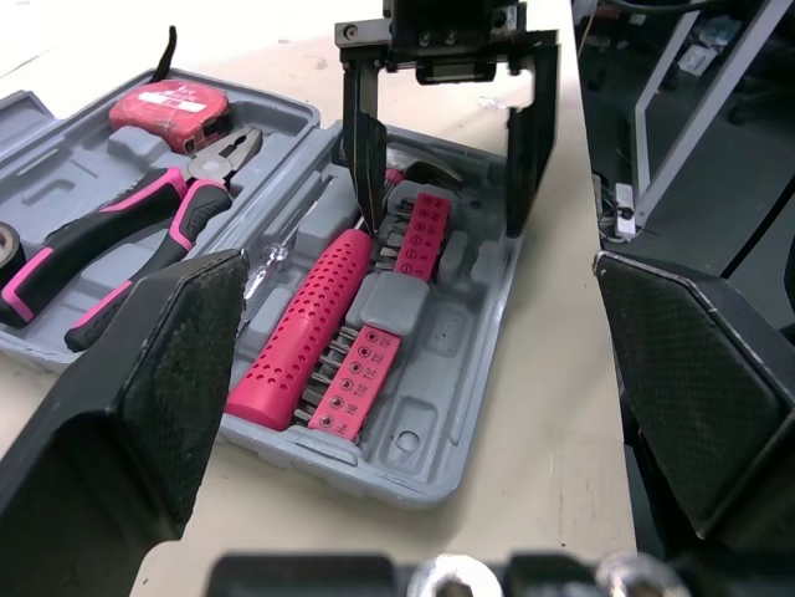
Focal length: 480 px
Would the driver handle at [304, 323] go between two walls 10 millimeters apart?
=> no
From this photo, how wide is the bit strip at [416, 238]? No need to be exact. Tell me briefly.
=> In reality, the bit strip at [416, 238] is 17 millimeters wide.
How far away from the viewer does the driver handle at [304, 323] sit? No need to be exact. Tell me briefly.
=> The driver handle at [304, 323] sits 185 millimeters from the camera.
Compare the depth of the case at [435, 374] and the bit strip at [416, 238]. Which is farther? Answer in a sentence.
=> Of the pair the case at [435, 374] and the bit strip at [416, 238], the one farther out is the bit strip.
